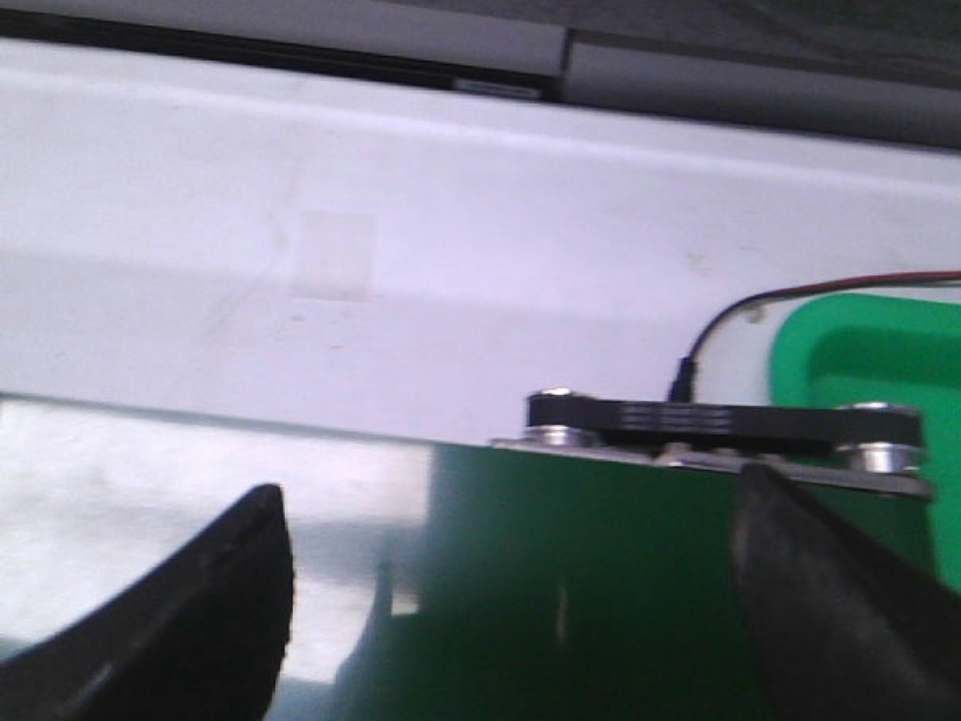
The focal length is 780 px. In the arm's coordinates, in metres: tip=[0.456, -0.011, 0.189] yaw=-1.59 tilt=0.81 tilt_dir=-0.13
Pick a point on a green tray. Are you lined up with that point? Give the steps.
Green tray: at (942, 358)
Where the gripper would land if it went straight down: (483, 606)
Gap right in the picture ≈ 0.177 m
Gap up in the picture ≈ 0.091 m
Picture right, in the arm's axes = (cos(yaw), sin(yaw)) = (cos(-1.59), sin(-1.59)) = (-0.019, -1.000)
Picture up, in the arm's axes = (-sin(yaw), cos(yaw)) = (1.000, -0.019)
Move = gap right * picture right + gap up * picture up = 0.177 * (-0.019, -1.000) + 0.091 * (1.000, -0.019) = (0.088, -0.179) m
Goal = tip + move = (0.456, -0.011) + (0.088, -0.179) = (0.544, -0.190) m
Length of the move = sqrt(0.088^2 + (-0.179)^2) = 0.199 m
Lined up (within 0.02 m)? 0.199 >= 0.02, so no
